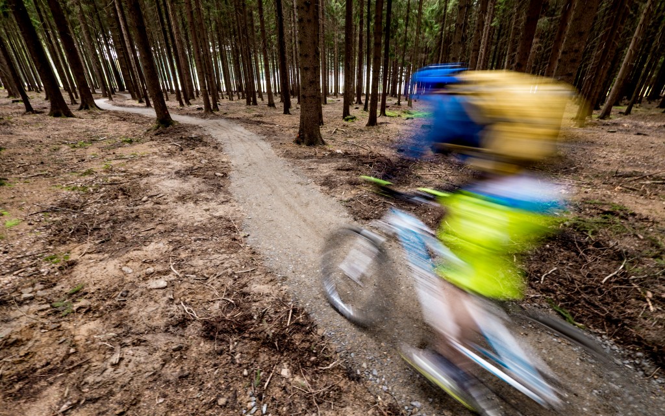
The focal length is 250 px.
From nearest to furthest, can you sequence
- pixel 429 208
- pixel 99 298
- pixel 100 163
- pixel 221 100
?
1. pixel 99 298
2. pixel 429 208
3. pixel 100 163
4. pixel 221 100

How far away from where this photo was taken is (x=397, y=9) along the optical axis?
77.3 ft

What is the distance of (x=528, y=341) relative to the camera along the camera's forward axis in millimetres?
2842

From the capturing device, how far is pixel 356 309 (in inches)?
129

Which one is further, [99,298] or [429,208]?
[429,208]

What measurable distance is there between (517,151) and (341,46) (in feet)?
156

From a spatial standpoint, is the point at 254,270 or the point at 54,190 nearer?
the point at 254,270

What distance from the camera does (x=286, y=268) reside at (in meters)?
4.06

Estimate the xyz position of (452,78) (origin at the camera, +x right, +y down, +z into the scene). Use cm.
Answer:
(143, -154, 299)

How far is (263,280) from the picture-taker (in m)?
3.78

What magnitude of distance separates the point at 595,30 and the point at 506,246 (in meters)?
28.3

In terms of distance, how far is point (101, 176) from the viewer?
6.91m

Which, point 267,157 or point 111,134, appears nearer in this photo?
point 267,157

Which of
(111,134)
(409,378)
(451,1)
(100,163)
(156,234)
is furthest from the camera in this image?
(451,1)

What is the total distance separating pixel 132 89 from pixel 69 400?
118ft

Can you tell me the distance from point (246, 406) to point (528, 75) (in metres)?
3.92

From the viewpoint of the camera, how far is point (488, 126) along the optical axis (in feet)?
8.30

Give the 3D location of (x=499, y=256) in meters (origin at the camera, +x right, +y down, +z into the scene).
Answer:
(1.76, 0.51, 2.64)

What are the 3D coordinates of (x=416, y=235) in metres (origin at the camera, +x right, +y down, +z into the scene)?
(1.19, 0.39, 3.55)

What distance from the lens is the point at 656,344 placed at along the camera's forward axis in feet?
8.79

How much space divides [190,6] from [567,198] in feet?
73.6

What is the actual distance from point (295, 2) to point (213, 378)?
2323cm

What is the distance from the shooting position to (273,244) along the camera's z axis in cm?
465
